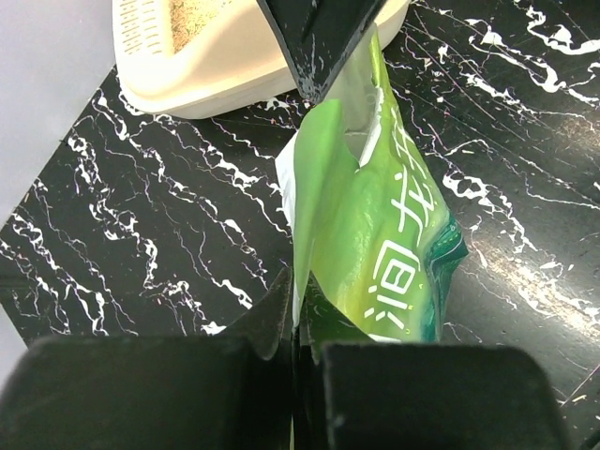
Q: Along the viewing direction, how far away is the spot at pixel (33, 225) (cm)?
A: 56.8 cm
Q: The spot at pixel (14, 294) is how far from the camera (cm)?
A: 55.9 cm
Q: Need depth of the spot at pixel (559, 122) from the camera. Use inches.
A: 13.6 in
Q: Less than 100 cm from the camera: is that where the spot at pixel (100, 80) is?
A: Yes
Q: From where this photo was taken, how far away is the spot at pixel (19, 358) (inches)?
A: 21.1 in
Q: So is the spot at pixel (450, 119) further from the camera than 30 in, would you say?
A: No
